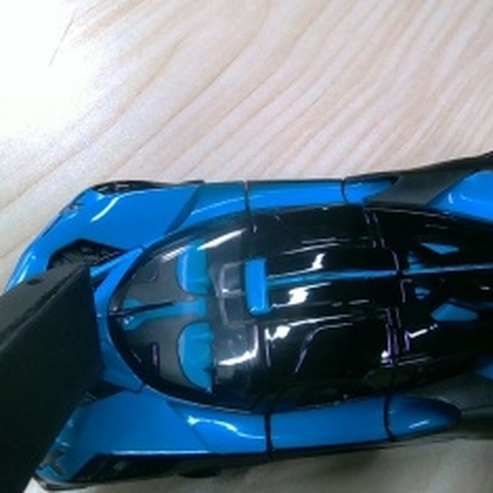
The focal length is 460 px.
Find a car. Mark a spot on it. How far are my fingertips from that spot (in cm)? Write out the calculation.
Where the fingertips would meet: pixel (307, 278), depth ≈ 11.2 cm
Car: pixel (313, 303), depth ≈ 8.6 cm
Ahead = object depth − fingertip depth = 8.6 − 11.2 = -2.6 cm
Right of the fingertips ≈ -0.1 cm
Down from the fingertips ≈ 0.3 cm
Straight-line distance = √(ahead² + right² + down²) = √((-2.6)² + (-0.1)² + 0.3²) = 2.6 cm
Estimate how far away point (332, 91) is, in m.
0.158
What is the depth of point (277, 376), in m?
0.086
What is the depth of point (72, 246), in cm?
10.3
